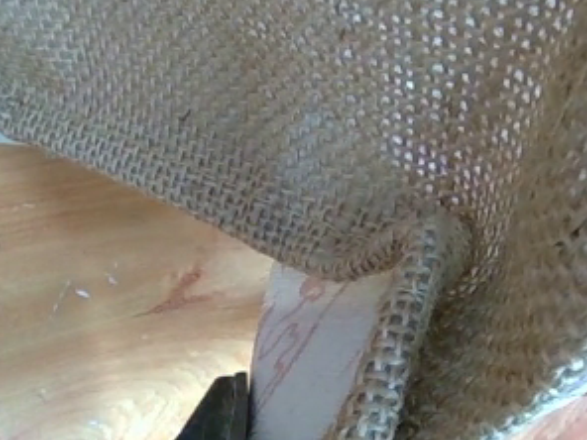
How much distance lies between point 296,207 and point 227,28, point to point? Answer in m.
0.032 m
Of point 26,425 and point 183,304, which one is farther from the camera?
point 183,304
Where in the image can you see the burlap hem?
391,399
